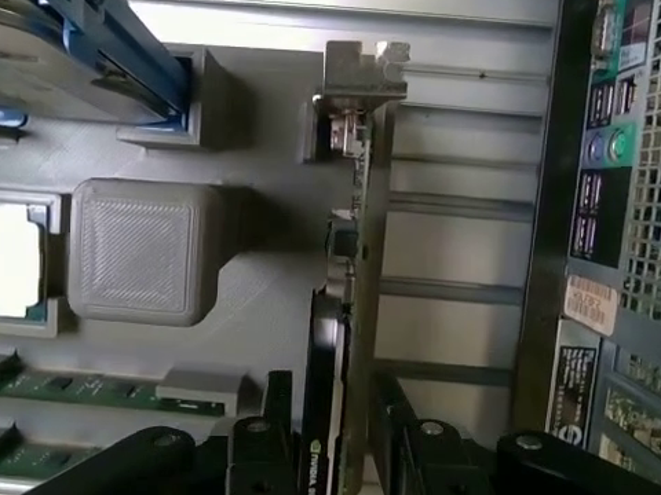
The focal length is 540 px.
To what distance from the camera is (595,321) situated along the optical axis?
21.4 cm

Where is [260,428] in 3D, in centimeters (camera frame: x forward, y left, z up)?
(10.8, 1.4, -3.6)

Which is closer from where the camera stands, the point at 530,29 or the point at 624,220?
the point at 624,220

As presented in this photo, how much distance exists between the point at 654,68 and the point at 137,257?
0.599 ft

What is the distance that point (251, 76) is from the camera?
239 millimetres

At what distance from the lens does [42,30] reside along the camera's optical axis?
0.108m

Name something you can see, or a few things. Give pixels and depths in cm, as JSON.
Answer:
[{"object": "gpu", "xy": [349, 263], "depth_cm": 17.6}, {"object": "grey holder", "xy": [204, 109], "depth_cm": 20.5}]

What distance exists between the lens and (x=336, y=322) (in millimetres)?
176

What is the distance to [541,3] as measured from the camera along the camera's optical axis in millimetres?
246

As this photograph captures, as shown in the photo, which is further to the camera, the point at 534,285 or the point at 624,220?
the point at 534,285

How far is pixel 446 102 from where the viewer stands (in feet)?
0.818

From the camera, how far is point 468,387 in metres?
0.262

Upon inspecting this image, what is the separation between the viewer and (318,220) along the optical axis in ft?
0.807

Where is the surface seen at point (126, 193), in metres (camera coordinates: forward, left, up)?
(0.104, 0.040, 0.011)

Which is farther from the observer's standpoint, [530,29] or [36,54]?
[530,29]

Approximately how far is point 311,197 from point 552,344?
124 mm

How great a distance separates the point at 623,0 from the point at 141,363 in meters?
0.252

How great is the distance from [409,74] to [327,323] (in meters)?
0.130
